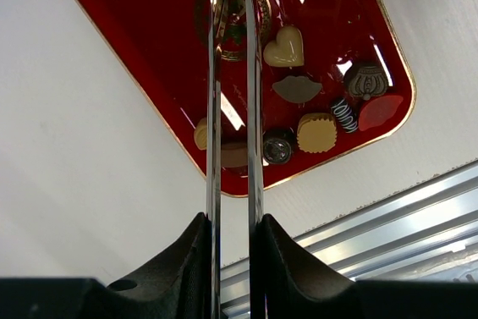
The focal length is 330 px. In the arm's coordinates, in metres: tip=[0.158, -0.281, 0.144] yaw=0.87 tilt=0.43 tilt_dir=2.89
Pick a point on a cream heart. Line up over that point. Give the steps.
Cream heart: at (283, 52)
Going straight down, the gripper lands at: (266, 134)
Gap right in the picture ≈ 0.009 m
Gap up in the picture ≈ 0.060 m
Picture right, in the arm's axes = (cos(yaw), sin(yaw)) = (cos(0.87), sin(0.87)) = (0.645, 0.764)
Picture up, in the arm's axes = (-sin(yaw), cos(yaw)) = (-0.764, 0.645)
Move = gap right × picture right + gap up × picture up = 0.009 × (0.645, 0.764) + 0.060 × (-0.764, 0.645) = (-0.040, 0.046) m
Target = tip + move = (0.158, -0.281) + (-0.040, 0.046) = (0.118, -0.235) m
Length of the move = √((-0.040)² + 0.046²) = 0.061 m
Already lined up (within 0.02 m)? 0.061 ≥ 0.02, so no
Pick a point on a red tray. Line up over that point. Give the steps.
Red tray: at (151, 20)
Going straight down, the gripper lands at: (266, 134)
Gap right in the picture ≈ -0.088 m
Gap up in the picture ≈ 0.076 m
Picture right, in the arm's axes = (cos(yaw), sin(yaw)) = (cos(0.87), sin(0.87)) = (0.645, 0.764)
Picture up, in the arm's axes = (-sin(yaw), cos(yaw)) = (-0.764, 0.645)
Move = gap right × picture right + gap up × picture up = -0.088 × (0.645, 0.764) + 0.076 × (-0.764, 0.645) = (-0.115, -0.018) m
Target = tip + move = (0.158, -0.281) + (-0.115, -0.018) = (0.043, -0.299) m
Length of the move = √((-0.115)² + (-0.018)²) = 0.116 m
Already lined up (within 0.02 m)? 0.116 ≥ 0.02, so no
